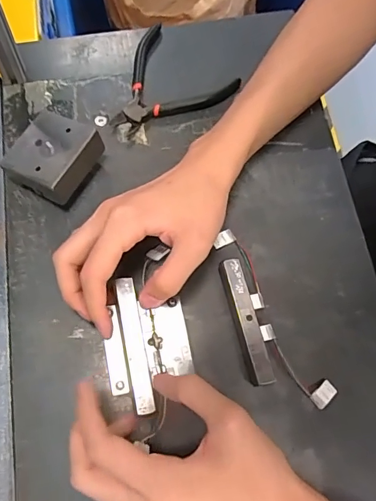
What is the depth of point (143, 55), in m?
0.393
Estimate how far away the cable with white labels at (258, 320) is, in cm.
33.5
